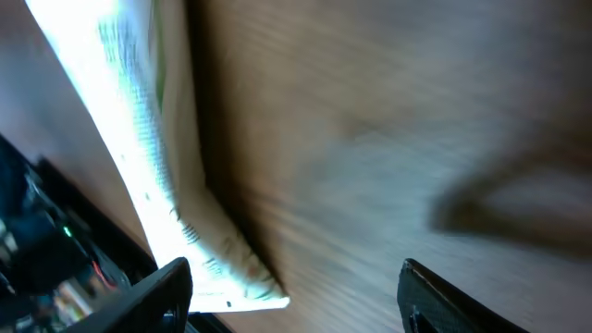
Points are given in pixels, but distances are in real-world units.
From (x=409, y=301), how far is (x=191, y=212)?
10.5 cm

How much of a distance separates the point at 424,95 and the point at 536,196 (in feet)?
0.13

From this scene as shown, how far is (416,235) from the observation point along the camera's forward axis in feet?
0.35

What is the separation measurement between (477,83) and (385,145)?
0.03 metres

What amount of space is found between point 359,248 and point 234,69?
0.296 feet

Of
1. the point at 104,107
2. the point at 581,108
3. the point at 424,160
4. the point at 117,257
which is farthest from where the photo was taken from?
the point at 117,257

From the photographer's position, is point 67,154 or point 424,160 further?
point 67,154

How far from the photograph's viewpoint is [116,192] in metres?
0.29

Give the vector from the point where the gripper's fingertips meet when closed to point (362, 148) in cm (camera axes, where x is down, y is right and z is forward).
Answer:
(-4.1, 2.4, 0.8)

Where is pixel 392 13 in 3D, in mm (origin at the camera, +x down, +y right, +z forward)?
(-40, 26, 79)

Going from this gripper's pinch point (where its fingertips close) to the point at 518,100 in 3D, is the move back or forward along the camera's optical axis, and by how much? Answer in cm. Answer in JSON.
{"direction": "back", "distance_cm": 2.4}

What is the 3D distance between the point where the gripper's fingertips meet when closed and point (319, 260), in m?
0.05

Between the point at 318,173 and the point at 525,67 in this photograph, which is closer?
the point at 525,67

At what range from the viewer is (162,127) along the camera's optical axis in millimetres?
121

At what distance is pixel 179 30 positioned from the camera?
0.12 m

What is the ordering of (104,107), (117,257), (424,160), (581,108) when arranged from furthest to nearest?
(117,257)
(104,107)
(424,160)
(581,108)

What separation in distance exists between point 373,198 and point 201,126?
0.307 feet

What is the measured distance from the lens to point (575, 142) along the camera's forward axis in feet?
0.23

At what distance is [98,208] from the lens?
0.34m

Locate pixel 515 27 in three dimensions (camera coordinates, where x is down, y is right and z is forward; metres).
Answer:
(-0.030, 0.049, 0.066)

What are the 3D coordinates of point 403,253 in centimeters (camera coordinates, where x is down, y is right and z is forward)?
(3.4, 4.2, 11.3)

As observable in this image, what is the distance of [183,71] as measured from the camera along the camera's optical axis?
0.12 m

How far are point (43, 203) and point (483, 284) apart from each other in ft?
1.49

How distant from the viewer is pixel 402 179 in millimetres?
99

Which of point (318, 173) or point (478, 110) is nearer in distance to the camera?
point (478, 110)

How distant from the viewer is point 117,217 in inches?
12.52

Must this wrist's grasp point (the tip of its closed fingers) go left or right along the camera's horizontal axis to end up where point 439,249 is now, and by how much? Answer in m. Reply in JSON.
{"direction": "right", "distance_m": 0.051}
